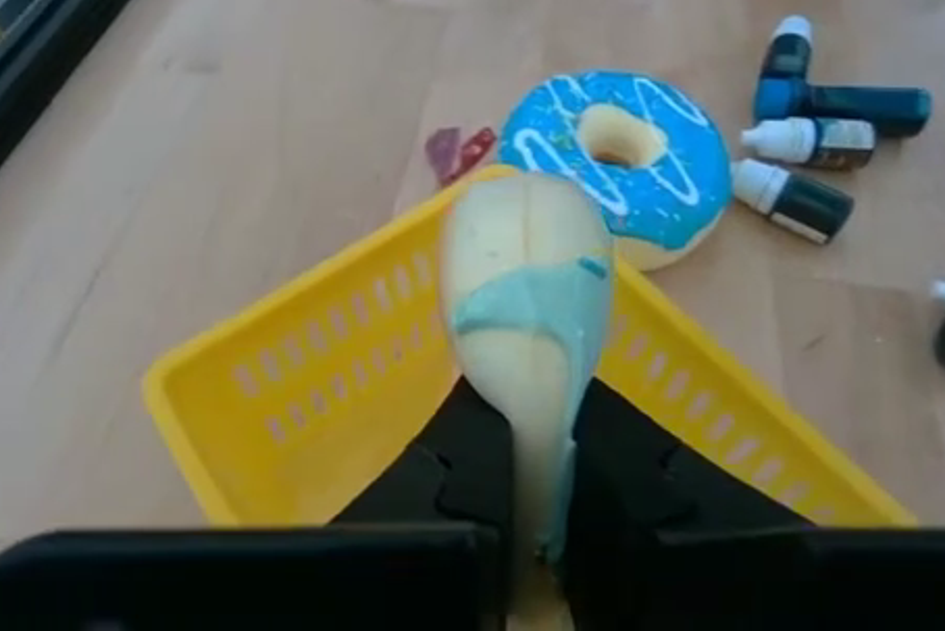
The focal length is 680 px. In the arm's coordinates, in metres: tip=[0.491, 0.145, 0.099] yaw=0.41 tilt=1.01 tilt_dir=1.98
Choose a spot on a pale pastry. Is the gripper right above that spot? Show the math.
Pale pastry: pixel (527, 307)
Where the gripper would land: (519, 381)
Error right in the picture: about -0.002 m
Error up in the picture: about -0.004 m
Picture right, in the arm's axes = (cos(yaw), sin(yaw)) = (cos(0.41), sin(0.41)) = (0.917, 0.399)
Picture up, in the arm's axes = (-sin(yaw), cos(yaw)) = (-0.399, 0.917)
Move = error right * picture right + error up * picture up = -0.002 * (0.917, 0.399) + (-0.004) * (-0.399, 0.917) = (0.000, -0.004) m
New position = tip + move = (0.491, 0.145) + (0.000, -0.004) = (0.491, 0.141) m
Length of the move = sqrt(0.000^2 + (-0.004)^2) = 0.004 m
Lined up (within 0.02 m)? 0.004 < 0.02, so yes
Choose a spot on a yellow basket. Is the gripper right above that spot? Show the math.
Yellow basket: pixel (286, 400)
Where the gripper would land: (519, 381)
Error right in the picture: about -0.056 m
Error up in the picture: about 0.031 m, after correcting for the viewing angle (in raw pixels, the point is below the landing spot)
Picture right, in the arm's axes = (cos(yaw), sin(yaw)) = (cos(0.41), sin(0.41)) = (0.917, 0.399)
Picture up, in the arm's axes = (-sin(yaw), cos(yaw)) = (-0.399, 0.917)
Move = error right * picture right + error up * picture up = -0.056 * (0.917, 0.399) + 0.031 * (-0.399, 0.917) = (-0.064, 0.006) m
New position = tip + move = (0.491, 0.145) + (-0.064, 0.006) = (0.427, 0.151) m
Length of the move = sqrt((-0.064)^2 + 0.006^2) = 0.064 m
Lined up (within 0.02 m)? 0.064 >= 0.02, so no
